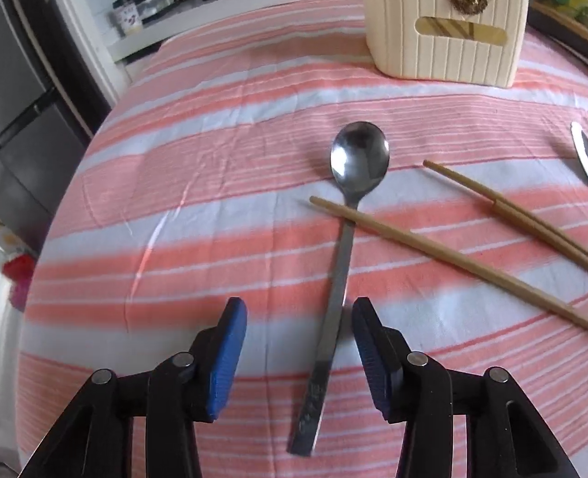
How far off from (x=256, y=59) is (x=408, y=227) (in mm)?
277

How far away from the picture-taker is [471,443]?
5.1 cm

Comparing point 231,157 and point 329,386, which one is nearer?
point 329,386

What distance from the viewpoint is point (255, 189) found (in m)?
0.175

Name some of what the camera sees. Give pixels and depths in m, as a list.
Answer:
- single chopstick [468, 266]: 0.123 m
- cream utensil box [446, 27]: 0.170 m
- steel spoon [347, 227]: 0.149 m

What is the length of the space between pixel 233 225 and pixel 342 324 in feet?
0.275

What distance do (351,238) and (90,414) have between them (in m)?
0.135

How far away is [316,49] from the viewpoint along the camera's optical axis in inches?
11.12

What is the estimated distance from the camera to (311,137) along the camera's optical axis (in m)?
0.193

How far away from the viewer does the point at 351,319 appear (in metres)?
0.119

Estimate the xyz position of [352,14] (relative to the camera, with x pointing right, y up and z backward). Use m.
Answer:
(0.101, 0.389, -0.372)

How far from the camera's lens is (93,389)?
58mm

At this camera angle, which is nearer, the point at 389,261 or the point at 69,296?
the point at 389,261

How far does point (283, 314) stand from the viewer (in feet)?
0.424

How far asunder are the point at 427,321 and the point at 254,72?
28.7cm

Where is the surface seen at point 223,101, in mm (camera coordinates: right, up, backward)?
(-69, 132, -246)

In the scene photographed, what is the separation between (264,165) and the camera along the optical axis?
0.607ft
